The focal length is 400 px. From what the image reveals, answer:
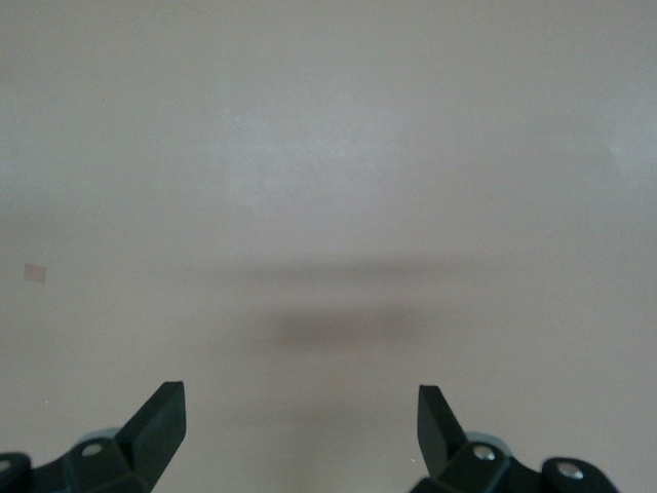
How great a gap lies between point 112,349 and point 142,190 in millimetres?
236

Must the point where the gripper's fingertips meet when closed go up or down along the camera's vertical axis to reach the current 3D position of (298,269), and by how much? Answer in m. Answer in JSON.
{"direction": "up", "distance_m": 0.029}

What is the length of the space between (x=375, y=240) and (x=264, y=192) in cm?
17.0

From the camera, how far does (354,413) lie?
597mm

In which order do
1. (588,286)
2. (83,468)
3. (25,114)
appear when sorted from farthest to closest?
(588,286) → (25,114) → (83,468)

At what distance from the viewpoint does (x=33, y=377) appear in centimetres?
57.6

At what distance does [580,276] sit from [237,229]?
0.507 metres

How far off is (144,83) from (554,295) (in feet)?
2.155

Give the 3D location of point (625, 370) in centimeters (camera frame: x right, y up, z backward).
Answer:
(45.1, -18.7, -60.2)

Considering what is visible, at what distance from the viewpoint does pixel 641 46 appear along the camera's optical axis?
548mm

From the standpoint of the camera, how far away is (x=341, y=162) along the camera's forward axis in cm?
55.5

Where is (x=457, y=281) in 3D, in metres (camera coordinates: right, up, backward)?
(0.184, -0.049, -0.579)

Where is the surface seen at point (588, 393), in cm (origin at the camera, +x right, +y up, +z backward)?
(39.6, -22.4, -60.5)

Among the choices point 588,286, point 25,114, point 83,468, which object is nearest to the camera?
point 83,468

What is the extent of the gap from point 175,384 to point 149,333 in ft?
1.584

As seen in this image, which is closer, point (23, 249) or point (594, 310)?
point (23, 249)

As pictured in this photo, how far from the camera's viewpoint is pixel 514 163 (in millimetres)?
562

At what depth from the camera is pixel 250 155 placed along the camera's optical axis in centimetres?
55.0

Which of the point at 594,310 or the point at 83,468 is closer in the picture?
the point at 83,468

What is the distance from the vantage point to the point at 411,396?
597mm

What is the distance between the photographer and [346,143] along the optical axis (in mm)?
552

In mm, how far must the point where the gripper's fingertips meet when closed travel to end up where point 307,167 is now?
427

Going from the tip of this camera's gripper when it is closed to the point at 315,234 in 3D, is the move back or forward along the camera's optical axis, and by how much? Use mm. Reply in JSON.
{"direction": "forward", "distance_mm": 401}

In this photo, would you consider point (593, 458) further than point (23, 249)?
Yes

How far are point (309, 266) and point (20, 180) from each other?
0.417 m

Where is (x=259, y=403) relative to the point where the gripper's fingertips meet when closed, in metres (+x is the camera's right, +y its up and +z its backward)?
(-0.096, -0.171, -0.427)

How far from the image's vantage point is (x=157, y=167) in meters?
0.548
